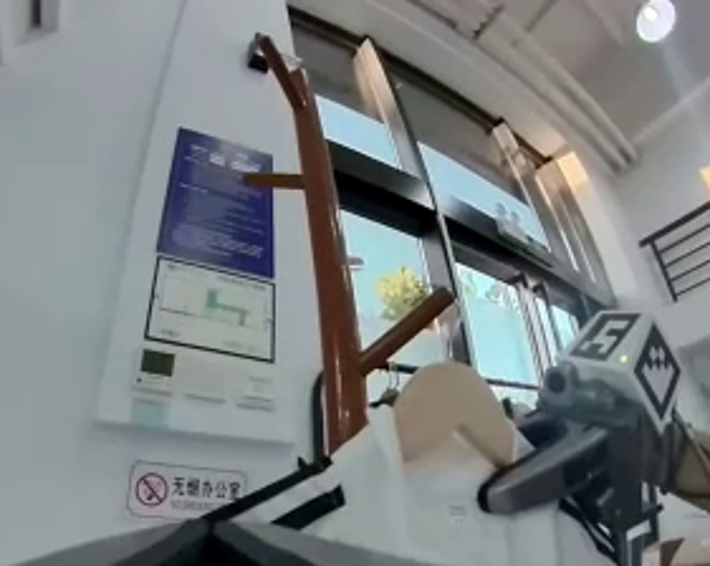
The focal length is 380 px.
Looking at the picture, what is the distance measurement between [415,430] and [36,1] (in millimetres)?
1635

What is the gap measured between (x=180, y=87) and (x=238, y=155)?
1.119ft

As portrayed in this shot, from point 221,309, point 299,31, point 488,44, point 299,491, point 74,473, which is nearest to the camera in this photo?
point 299,491

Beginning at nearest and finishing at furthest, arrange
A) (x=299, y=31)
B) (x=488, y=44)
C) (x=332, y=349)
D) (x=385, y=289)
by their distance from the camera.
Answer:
1. (x=332, y=349)
2. (x=385, y=289)
3. (x=299, y=31)
4. (x=488, y=44)

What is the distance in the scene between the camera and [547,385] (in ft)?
1.09

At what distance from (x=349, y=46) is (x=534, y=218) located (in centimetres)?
223.3

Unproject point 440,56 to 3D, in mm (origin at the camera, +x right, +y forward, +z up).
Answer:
(924, 3650, 2142)

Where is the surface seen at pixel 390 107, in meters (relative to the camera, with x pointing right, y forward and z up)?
(0.294, 2.734, 1.227)

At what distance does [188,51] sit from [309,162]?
4.058 ft

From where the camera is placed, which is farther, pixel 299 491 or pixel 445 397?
pixel 445 397

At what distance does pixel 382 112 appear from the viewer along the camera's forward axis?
2.77m

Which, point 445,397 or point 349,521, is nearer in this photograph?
point 349,521

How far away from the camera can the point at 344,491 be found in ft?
0.65

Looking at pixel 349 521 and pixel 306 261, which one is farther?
pixel 306 261

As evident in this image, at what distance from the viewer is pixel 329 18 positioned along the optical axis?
312.2 cm

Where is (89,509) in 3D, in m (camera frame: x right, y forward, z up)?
(-0.454, 0.496, -0.416)

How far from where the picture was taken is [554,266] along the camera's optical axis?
296.4 cm

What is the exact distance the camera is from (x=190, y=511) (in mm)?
616

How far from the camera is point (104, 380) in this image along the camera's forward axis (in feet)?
1.94

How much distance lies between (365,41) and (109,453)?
3.69 meters

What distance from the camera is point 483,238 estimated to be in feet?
7.94

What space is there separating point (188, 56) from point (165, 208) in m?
0.76

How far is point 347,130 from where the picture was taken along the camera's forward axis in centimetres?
238.8
